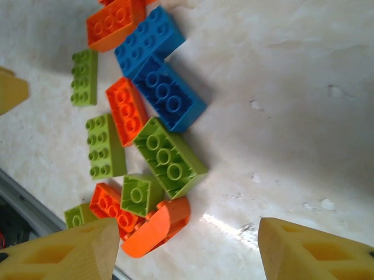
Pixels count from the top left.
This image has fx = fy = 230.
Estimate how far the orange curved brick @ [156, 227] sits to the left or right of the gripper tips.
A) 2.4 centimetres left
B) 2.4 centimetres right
A)
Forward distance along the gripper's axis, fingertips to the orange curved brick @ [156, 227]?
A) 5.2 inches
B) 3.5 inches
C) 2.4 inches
C)
